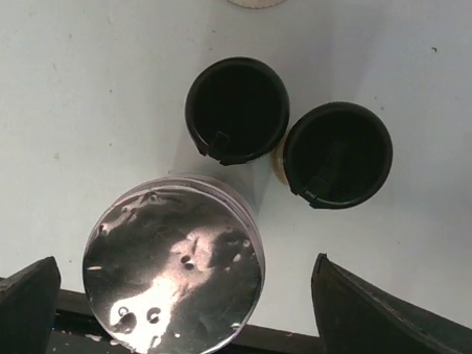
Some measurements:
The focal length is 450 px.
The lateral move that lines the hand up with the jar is 3 mm to the left.
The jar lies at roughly 144 mm from the camera.
